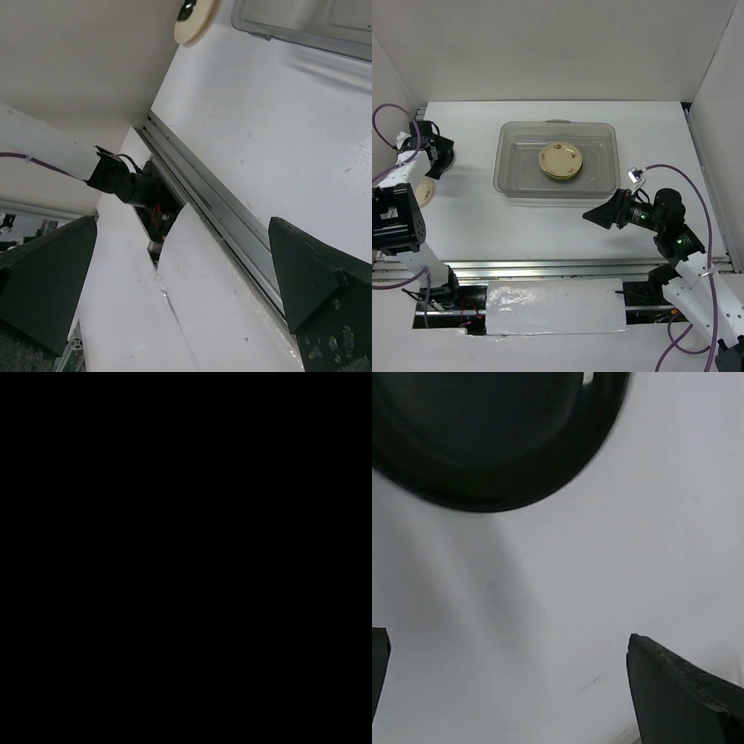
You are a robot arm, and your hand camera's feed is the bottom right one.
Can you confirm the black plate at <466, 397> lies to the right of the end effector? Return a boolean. False
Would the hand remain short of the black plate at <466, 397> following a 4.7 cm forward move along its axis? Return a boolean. True
